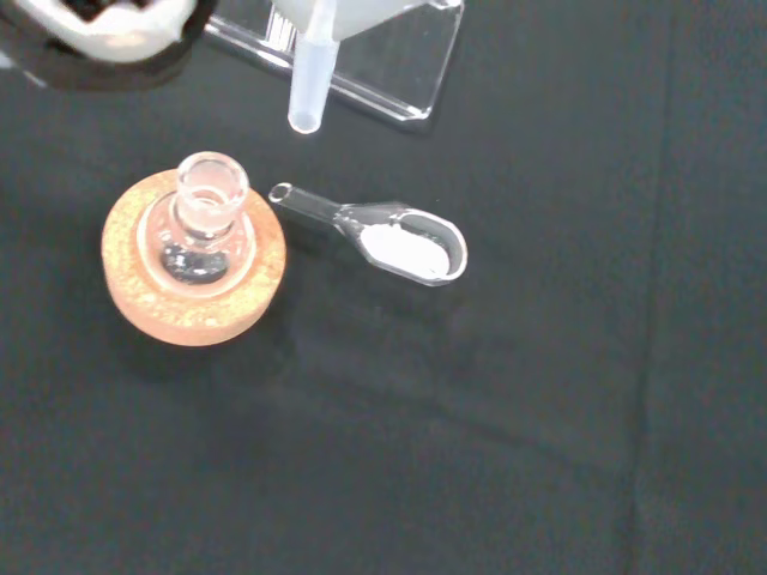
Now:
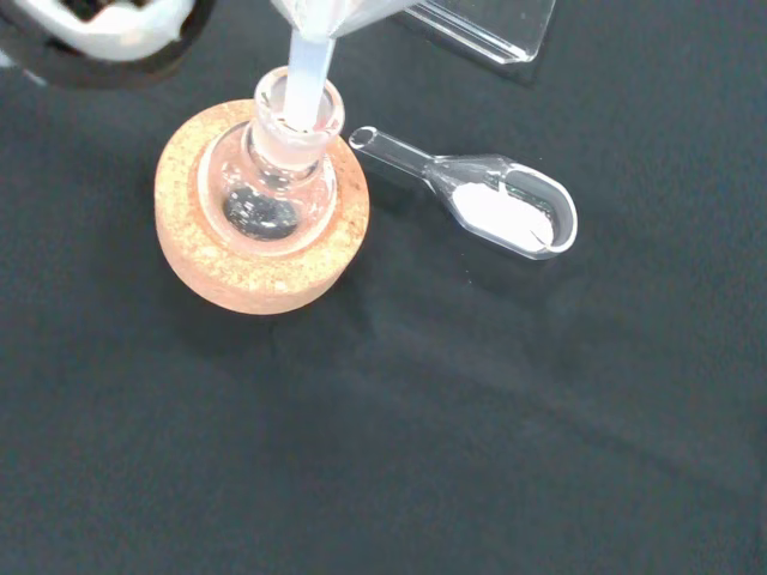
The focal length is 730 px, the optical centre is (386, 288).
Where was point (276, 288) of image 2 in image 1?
[207, 324]
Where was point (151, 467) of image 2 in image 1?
[110, 477]
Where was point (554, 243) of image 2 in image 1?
[449, 272]
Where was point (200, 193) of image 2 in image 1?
[140, 249]
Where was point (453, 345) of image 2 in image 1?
[364, 362]
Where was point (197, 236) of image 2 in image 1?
[139, 285]
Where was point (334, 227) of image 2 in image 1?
[256, 270]
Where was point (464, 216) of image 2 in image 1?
[370, 253]
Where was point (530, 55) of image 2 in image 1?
[424, 113]
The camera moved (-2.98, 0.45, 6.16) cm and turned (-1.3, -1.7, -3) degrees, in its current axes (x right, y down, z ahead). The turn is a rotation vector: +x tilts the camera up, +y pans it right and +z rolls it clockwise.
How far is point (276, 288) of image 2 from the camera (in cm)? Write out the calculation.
Same point in image 1: (207, 324)
Lens distortion: small
Corrected for the turn = (207, 324) rotated by (1.3, 1.7, 3) degrees = (229, 298)
Shift in x = 229 - 276 = -47 px
Pixels from centre = 229 - 386 = -157 px
Depth = (focal length · move right - pixels from centre · move ahead) / shift = (730 · (-2.98) - (-157) · 6.16) / (-47) = (-2175.4 - (-967.12)) / (-47) = -1208.28 / (-47) = 25.7 cm
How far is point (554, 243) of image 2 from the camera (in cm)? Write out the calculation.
Same point in image 1: (449, 272)
Lens distortion: small
Corrected for the turn = (449, 272) rotated by (1.3, 1.7, 3) degrees = (472, 259)
Shift in x = 472 - 554 = -82 px
Pixels from centre = 472 - 386 = 86 px
Depth = (focal length · move right - pixels from centre · move ahead) / shift = (730 · (-2.98) - 86 · 6.16) / (-82) = (-2175.4 - 529.76) / (-82) = -2705.16 / (-82) = 33.0 cm
